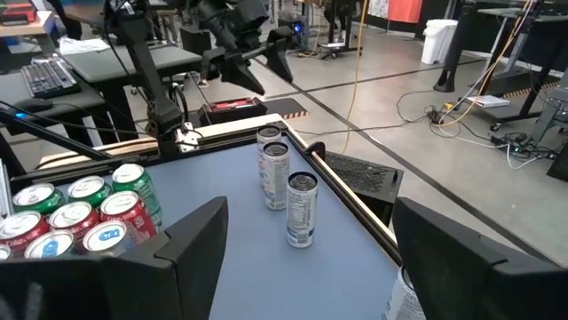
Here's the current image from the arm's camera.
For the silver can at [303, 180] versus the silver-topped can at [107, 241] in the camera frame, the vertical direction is up.
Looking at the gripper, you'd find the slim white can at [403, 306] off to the right in this shot.
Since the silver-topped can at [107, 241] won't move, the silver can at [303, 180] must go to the left in the image to meet it.
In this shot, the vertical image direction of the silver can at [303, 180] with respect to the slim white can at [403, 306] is up.
